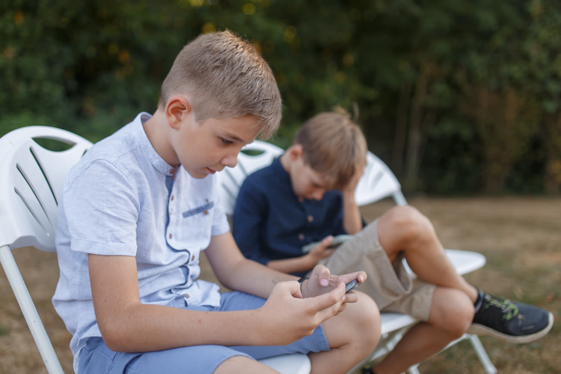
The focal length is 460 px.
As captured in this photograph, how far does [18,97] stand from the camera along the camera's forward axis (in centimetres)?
426

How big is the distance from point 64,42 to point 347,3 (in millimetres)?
4028

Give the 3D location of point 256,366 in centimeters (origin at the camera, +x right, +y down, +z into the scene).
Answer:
(-5, 37, 94)

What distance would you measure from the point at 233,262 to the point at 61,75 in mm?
4241

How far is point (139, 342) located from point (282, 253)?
37.8 inches

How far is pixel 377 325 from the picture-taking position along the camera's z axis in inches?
49.7

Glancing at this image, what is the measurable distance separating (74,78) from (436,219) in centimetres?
442

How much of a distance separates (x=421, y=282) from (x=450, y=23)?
19.7 ft

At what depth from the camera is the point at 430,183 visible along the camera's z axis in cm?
750

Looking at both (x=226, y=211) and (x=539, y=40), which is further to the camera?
(x=539, y=40)

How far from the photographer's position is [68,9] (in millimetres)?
4586

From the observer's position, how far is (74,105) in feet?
15.9

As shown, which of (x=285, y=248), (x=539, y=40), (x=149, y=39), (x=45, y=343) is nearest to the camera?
(x=45, y=343)

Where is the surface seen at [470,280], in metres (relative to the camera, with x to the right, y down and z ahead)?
(1.36, 0.67, 3.30)

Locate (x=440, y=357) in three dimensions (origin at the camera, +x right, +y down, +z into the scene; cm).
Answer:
(78, 83, 223)

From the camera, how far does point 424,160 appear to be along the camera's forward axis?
296 inches

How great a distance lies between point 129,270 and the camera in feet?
3.27

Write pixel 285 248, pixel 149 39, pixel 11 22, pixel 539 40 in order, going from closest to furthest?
pixel 285 248 < pixel 11 22 < pixel 149 39 < pixel 539 40

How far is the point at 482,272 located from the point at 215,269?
101 inches

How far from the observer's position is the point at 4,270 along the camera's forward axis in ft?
3.52

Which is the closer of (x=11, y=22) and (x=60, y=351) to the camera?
(x=60, y=351)

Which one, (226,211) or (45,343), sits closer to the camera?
(45,343)

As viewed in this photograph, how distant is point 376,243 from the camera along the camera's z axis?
154cm
